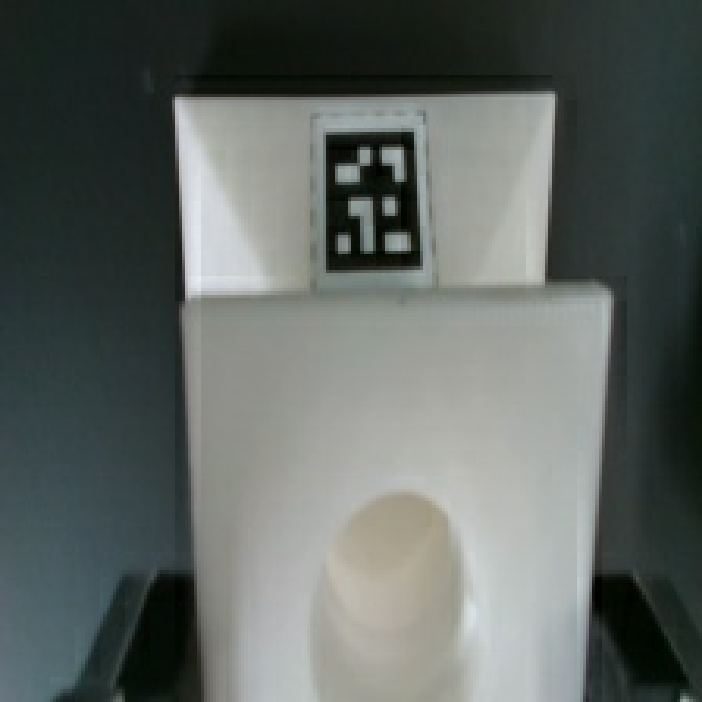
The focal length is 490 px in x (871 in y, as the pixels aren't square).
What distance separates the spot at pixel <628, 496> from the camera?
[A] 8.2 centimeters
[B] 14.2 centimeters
[B] 14.2 centimeters

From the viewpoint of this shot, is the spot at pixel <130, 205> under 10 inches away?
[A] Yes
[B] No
[A] Yes

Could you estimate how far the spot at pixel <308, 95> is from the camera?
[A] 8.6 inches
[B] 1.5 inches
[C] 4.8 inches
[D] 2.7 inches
[C] 4.8 inches

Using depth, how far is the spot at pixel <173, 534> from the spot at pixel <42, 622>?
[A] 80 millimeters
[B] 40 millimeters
[B] 40 millimeters

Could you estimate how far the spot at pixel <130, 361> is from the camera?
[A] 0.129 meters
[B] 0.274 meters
[A] 0.129 meters

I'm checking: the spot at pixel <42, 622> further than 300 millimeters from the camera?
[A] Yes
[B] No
[B] No

